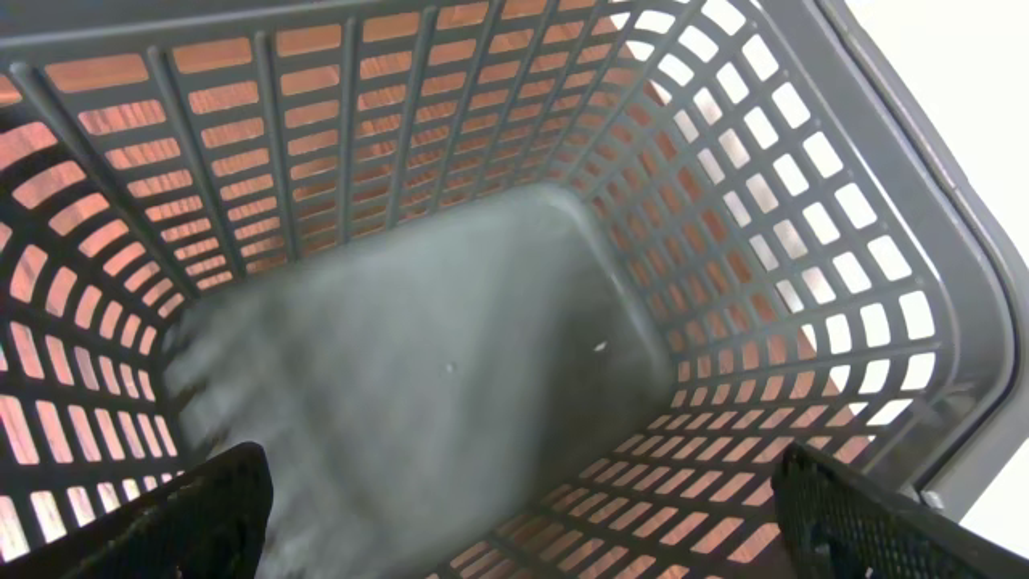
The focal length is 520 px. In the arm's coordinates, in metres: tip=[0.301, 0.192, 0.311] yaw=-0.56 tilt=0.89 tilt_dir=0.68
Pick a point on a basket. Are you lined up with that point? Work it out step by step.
Basket: at (901, 322)
Going straight down, the gripper lands at: (354, 486)
Gap right in the picture ≈ 0.265 m
Gap up in the picture ≈ 0.087 m
Picture right, in the arm's axes = (cos(yaw), sin(yaw)) = (cos(-0.56), sin(-0.56)) = (0.847, -0.531)
Picture up, in the arm's axes = (-sin(yaw), cos(yaw)) = (0.531, 0.847)
Move = gap right × picture right + gap up × picture up = 0.265 × (0.847, -0.531) + 0.087 × (0.531, 0.847) = (0.271, -0.067) m
Goal = tip + move = (0.301, 0.192) + (0.271, -0.067) = (0.572, 0.125) m
Length of the move = √(0.271² + (-0.067)²) = 0.279 m
Lined up (within 0.02 m)? 0.279 ≥ 0.02, so no
